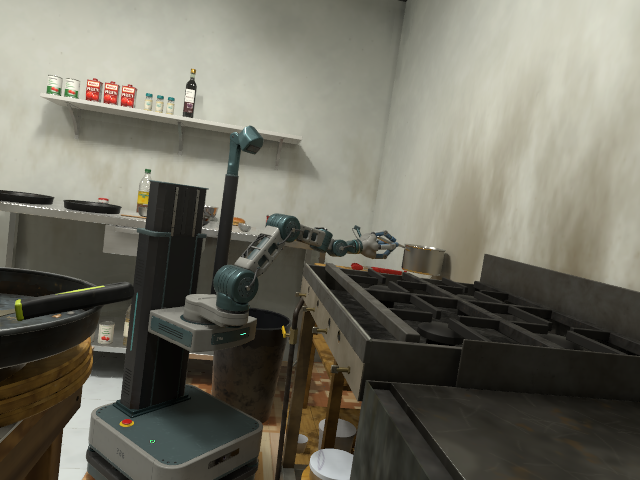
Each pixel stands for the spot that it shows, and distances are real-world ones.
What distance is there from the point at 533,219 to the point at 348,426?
1088mm

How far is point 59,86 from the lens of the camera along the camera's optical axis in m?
2.599

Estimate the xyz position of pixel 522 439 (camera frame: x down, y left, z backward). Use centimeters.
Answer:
(25.5, -25.9, -58.0)

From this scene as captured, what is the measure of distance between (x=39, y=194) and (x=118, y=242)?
680 mm

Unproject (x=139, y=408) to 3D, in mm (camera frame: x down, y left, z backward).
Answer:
(621, 665, -1673)

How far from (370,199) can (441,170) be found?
3.436 ft

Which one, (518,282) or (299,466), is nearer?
(518,282)

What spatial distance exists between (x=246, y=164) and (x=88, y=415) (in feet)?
5.611

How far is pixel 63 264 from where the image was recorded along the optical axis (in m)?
2.906

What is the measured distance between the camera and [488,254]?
5.256ft

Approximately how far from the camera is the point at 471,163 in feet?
6.143

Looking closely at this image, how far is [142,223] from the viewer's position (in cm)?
236.3

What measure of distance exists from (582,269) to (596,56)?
58.7cm

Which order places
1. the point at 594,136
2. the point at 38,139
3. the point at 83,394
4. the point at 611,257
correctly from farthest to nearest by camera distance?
1. the point at 38,139
2. the point at 83,394
3. the point at 594,136
4. the point at 611,257

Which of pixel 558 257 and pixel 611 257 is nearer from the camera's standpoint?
pixel 611 257

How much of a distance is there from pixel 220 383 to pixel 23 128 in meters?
2.022

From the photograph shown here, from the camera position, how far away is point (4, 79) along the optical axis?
274.9 cm

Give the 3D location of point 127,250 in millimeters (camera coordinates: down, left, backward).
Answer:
(55, 1006, -2371)

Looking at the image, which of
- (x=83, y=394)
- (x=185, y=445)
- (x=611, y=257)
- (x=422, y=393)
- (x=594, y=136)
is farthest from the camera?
(x=83, y=394)

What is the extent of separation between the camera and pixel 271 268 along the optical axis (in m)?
3.119

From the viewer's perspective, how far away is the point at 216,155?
2.987 metres

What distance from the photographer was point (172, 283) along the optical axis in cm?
170.1

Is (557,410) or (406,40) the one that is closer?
(557,410)
